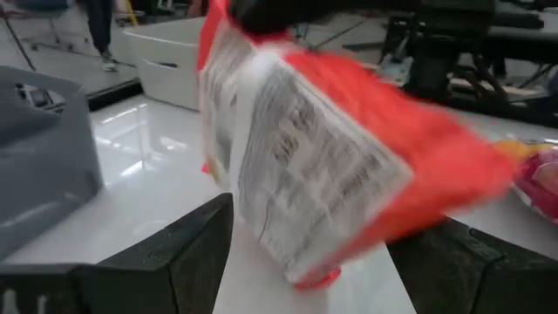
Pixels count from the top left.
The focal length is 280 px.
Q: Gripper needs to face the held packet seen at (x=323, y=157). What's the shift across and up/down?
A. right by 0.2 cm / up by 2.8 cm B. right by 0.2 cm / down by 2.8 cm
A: A.
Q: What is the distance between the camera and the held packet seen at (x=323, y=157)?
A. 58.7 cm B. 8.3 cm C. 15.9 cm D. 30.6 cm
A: B.
